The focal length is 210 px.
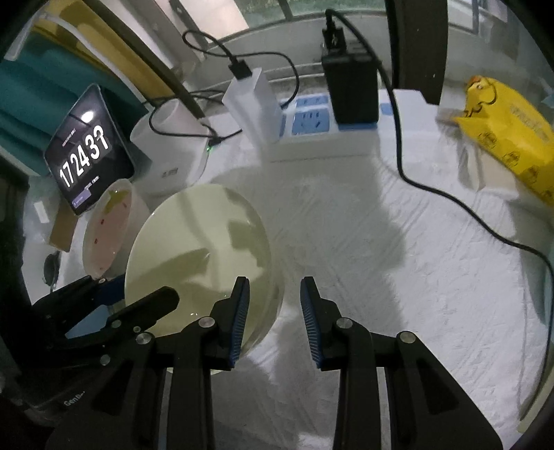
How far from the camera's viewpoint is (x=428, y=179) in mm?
140

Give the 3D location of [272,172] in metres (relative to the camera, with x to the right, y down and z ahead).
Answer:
(-0.001, -0.050, 0.197)

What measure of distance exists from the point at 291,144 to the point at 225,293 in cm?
13.8

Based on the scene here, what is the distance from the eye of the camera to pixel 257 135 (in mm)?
172

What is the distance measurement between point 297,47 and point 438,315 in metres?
1.71

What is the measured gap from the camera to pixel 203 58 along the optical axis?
1287 mm

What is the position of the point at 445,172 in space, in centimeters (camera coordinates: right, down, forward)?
(14.7, -4.6, 13.4)

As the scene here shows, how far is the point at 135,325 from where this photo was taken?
97mm

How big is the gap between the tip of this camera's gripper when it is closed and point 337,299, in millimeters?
46

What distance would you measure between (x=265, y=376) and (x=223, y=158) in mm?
220

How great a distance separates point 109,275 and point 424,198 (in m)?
0.29

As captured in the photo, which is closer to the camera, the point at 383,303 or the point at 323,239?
the point at 383,303

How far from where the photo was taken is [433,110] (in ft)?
0.50

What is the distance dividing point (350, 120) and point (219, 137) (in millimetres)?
158

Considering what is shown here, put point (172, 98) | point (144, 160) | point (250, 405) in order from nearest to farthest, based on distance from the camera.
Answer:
1. point (250, 405)
2. point (172, 98)
3. point (144, 160)

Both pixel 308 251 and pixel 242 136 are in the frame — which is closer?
pixel 308 251

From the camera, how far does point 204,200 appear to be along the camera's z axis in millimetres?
143

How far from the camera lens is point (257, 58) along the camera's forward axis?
1207 mm

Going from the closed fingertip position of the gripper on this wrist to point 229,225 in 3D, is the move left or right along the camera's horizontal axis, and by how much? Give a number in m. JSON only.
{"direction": "left", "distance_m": 0.034}

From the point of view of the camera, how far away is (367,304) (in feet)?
0.42

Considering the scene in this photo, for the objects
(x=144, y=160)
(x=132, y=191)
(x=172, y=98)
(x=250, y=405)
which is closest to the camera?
(x=250, y=405)

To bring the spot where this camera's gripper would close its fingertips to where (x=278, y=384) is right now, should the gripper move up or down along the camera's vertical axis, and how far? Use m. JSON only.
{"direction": "down", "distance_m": 0.081}

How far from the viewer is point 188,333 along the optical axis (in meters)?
0.07

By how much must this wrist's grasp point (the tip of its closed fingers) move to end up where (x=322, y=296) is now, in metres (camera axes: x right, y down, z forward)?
(0.033, 0.013, 0.013)

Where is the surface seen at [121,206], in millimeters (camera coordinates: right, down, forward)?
(-202, -26, 230)

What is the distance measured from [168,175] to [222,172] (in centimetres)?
8.2
